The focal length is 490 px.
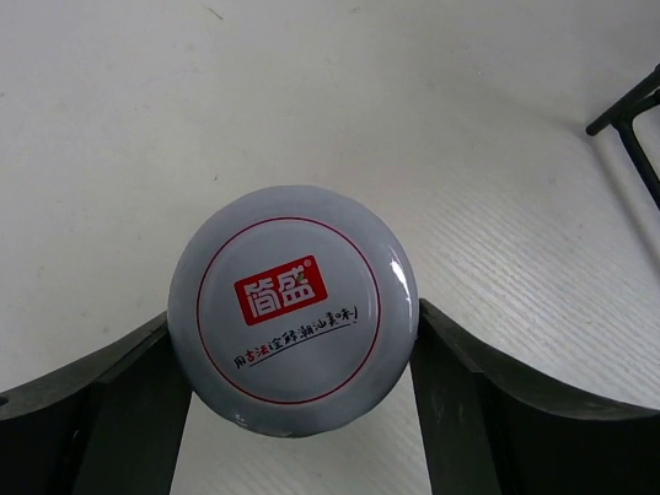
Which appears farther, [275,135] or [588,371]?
[275,135]

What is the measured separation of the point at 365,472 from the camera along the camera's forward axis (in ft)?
0.66

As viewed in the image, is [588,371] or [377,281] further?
[588,371]

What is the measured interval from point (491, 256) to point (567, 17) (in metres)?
0.12

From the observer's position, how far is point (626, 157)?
0.21m

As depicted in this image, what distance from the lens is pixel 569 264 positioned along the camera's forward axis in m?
0.20

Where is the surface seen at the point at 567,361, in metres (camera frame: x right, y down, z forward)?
(0.097, 0.047, 0.200)

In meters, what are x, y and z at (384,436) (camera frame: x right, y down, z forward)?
(0.022, 0.079, 0.202)

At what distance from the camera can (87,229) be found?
0.23 metres

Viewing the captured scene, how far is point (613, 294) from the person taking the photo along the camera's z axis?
0.20 meters

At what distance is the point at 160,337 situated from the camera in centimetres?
11.2

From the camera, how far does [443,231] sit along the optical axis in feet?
0.69

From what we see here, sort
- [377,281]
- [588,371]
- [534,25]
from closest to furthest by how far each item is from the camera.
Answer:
[377,281], [588,371], [534,25]

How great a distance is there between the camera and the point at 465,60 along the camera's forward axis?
222 mm

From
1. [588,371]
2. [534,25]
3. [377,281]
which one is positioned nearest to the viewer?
[377,281]

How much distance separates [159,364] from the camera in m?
0.11

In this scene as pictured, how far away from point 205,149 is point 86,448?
0.17 metres

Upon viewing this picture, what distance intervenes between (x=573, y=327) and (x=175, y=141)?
0.20 m

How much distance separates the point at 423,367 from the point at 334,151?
124 mm

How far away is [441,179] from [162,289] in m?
0.13

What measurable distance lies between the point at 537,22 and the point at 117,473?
9.36 inches

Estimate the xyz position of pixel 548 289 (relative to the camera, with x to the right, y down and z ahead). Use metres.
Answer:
(0.092, 0.018, 0.204)

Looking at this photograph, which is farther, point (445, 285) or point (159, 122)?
point (159, 122)
